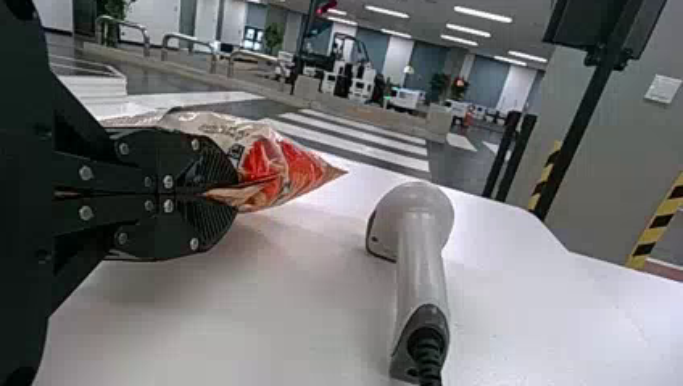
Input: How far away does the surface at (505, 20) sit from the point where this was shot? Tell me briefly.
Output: The camera is 7.46 m from the surface at (505, 20).
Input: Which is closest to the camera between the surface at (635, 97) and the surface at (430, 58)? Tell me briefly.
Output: The nearer one is the surface at (635, 97).
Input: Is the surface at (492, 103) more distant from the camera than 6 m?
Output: yes
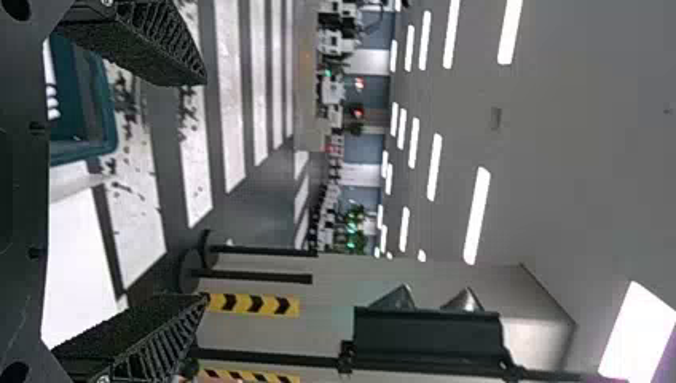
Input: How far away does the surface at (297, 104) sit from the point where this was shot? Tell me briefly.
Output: The camera is 6.38 m from the surface at (297, 104).
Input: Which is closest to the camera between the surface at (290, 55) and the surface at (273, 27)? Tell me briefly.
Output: The nearer one is the surface at (273, 27).
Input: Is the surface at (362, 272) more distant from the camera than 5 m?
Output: no
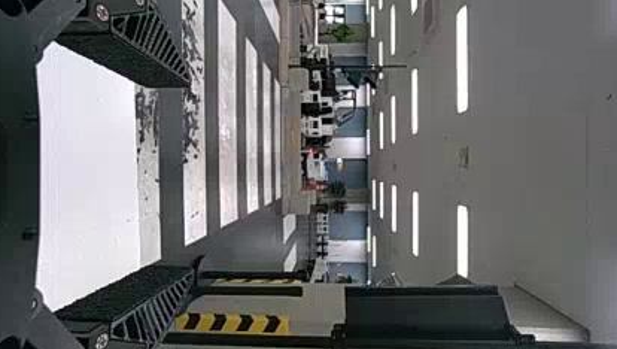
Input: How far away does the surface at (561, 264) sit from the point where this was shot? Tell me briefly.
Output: The camera is 2.25 m from the surface at (561, 264).
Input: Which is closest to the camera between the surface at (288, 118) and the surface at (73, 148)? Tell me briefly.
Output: The nearer one is the surface at (73, 148).
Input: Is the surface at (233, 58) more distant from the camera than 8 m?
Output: no
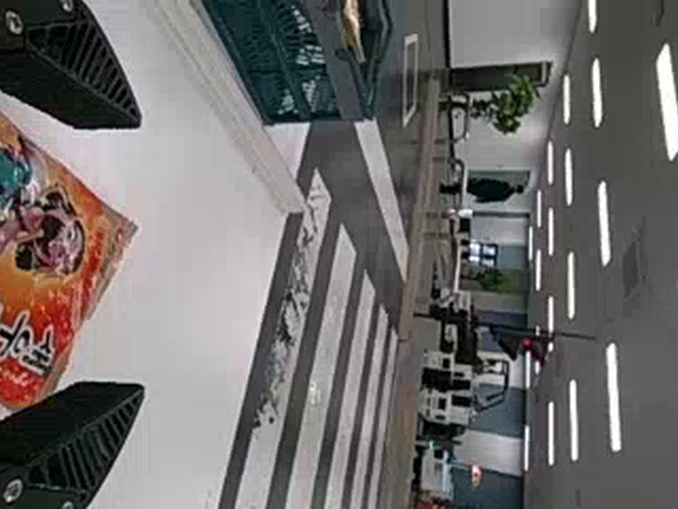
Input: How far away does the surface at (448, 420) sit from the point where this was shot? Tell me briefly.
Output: The camera is 9.00 m from the surface at (448, 420).
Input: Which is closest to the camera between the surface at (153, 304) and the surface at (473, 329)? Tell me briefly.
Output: The nearer one is the surface at (153, 304).
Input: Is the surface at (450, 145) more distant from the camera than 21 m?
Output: no
